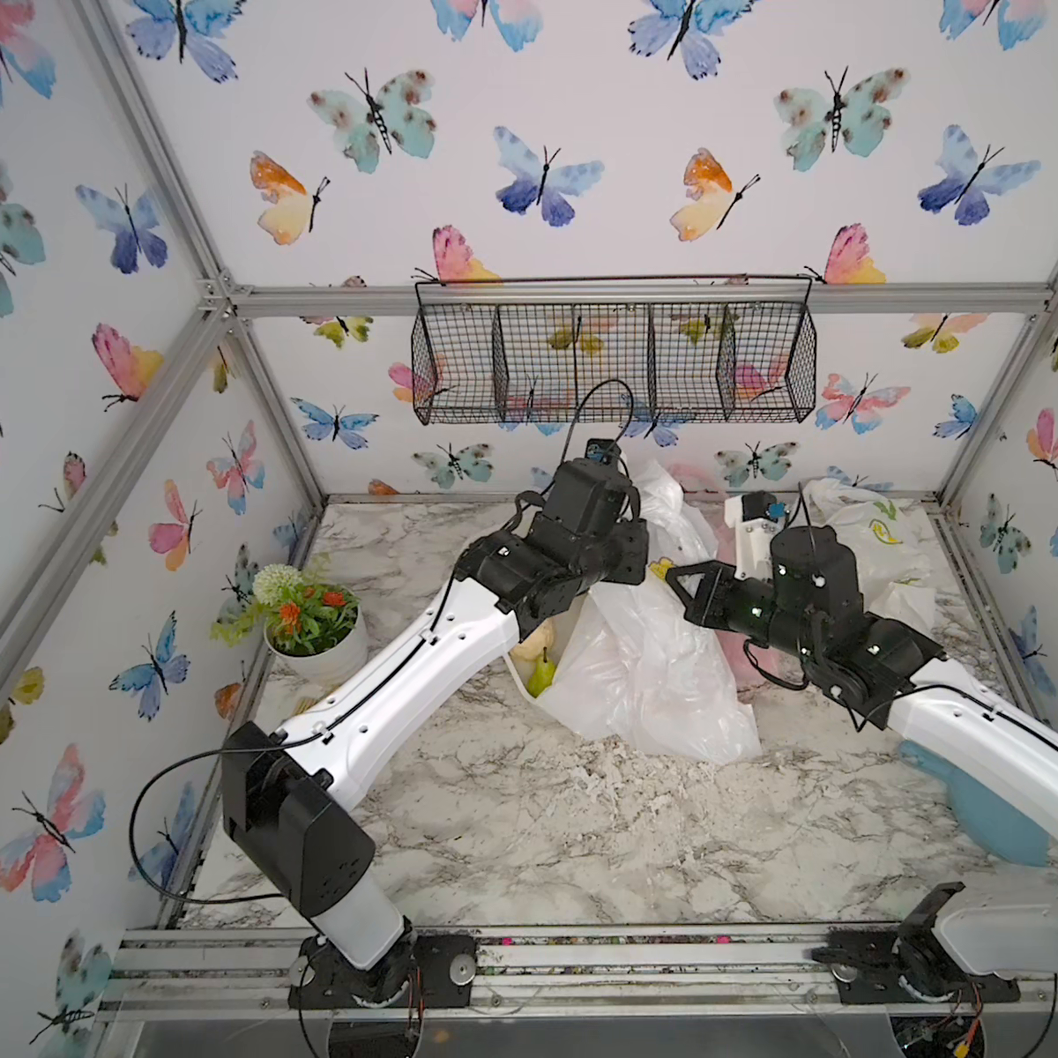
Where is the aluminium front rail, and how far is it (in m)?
(678, 967), 0.767 m
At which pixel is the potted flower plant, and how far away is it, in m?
(313, 632), 0.854 m
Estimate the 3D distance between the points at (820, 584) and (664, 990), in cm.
51.4
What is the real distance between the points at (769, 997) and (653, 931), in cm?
14.2
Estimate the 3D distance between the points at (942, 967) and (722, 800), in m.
0.298
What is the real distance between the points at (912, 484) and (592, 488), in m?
0.935
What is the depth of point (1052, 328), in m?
0.976
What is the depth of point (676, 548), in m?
0.744
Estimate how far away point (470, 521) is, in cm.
120.6
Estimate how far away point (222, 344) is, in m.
0.976
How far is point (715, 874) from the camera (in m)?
0.825
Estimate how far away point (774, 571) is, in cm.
58.5
